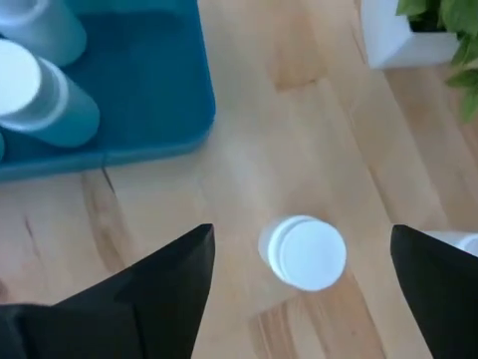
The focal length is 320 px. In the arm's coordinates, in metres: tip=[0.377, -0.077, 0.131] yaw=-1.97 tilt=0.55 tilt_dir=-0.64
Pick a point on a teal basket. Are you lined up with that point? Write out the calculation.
Teal basket: pixel (140, 69)
Going straight down, the gripper lands at: (279, 240)
Error right in the picture ≈ -0.090 m
Error up in the picture ≈ 0.119 m
Picture right, in the arm's axes = (cos(yaw), sin(yaw)) = (cos(-1.97), sin(-1.97)) = (-0.389, -0.921)
Picture up, in the arm's axes = (-sin(yaw), cos(yaw)) = (0.921, -0.389)
Move = error right · picture right + error up · picture up = -0.090 · (-0.389, -0.921) + 0.119 · (0.921, -0.389) = (0.145, 0.037) m
Target = tip + move = (0.377, -0.077) + (0.145, 0.037) = (0.522, -0.040) m
Length of the move = √(0.145² + 0.037²) = 0.150 m
Lined up (within 0.02 m)? 0.150 ≥ 0.02, so no
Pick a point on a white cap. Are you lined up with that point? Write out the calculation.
White cap: pixel (305, 255)
Going straight down, the gripper lands at: (279, 240)
Error right in the picture ≈ 0.013 m
Error up in the picture ≈ -0.008 m
Picture right, in the arm's axes = (cos(yaw), sin(yaw)) = (cos(-1.97), sin(-1.97)) = (-0.389, -0.921)
Picture up, in the arm's axes = (-sin(yaw), cos(yaw)) = (0.921, -0.389)
Move = error right · picture right + error up · picture up = 0.013 · (-0.389, -0.921) + (-0.008) · (0.921, -0.389) = (-0.012, -0.009) m
Target = tip + move = (0.377, -0.077) + (-0.012, -0.009) = (0.365, -0.086) m
Length of the move = √((-0.012)² + (-0.009)²) = 0.015 m
Lined up (within 0.02 m)? 0.015 < 0.02, so yes
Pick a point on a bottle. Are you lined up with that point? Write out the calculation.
Bottle: pixel (12, 88)
Going straight down, the gripper lands at: (279, 240)
Error right in the picture ≈ -0.124 m
Error up in the picture ≈ 0.068 m
Picture right, in the arm's axes = (cos(yaw), sin(yaw)) = (cos(-1.97), sin(-1.97)) = (-0.389, -0.921)
Picture up, in the arm's axes = (-sin(yaw), cos(yaw)) = (0.921, -0.389)
Move = error right · picture right + error up · picture up = -0.124 · (-0.389, -0.921) + 0.068 · (0.921, -0.389) = (0.111, 0.088) m
Target = tip + move = (0.377, -0.077) + (0.111, 0.088) = (0.488, 0.011) m
Length of the move = √(0.111² + 0.088²) = 0.142 m
Lined up (within 0.02 m)? 0.142 ≥ 0.02, so no
